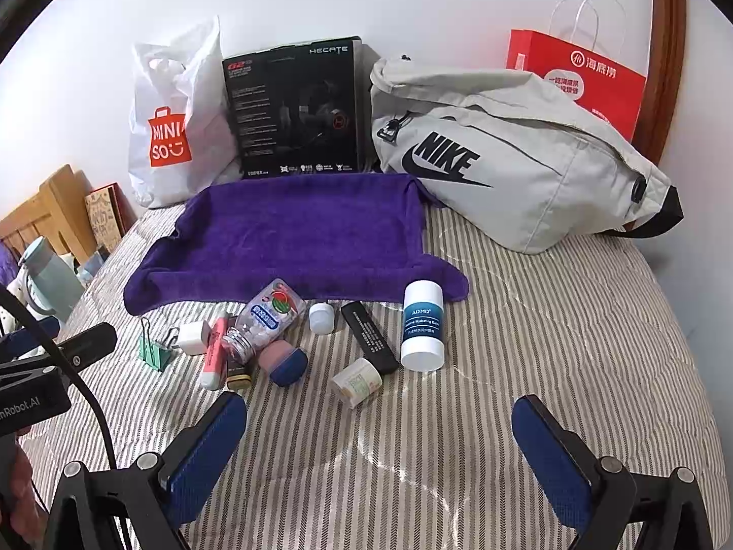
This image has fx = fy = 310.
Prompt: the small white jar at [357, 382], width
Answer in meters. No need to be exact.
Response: Close to 0.03 meters.

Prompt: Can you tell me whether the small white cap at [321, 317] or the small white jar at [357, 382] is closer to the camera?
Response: the small white jar

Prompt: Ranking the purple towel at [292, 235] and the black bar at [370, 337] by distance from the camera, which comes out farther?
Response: The purple towel is farther.

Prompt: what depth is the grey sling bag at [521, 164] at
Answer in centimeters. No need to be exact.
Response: Around 29 centimeters.

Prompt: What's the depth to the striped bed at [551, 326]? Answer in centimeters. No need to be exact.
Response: Roughly 29 centimeters from the viewpoint.

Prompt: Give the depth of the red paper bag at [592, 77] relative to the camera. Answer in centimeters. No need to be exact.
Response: 29 centimeters.

